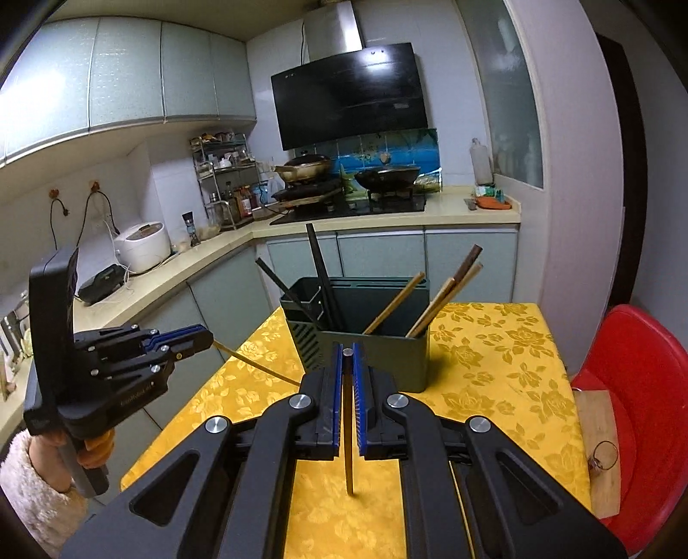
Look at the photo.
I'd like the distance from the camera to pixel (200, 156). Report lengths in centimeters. Maybe 123.1 cm.
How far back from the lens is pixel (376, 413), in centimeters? 7.7 cm or so.
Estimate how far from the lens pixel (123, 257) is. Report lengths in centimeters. 90.3 cm.
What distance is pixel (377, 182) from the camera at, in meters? Approximately 1.098 m.
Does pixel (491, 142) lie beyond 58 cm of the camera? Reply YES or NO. YES
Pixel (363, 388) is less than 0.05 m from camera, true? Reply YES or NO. NO
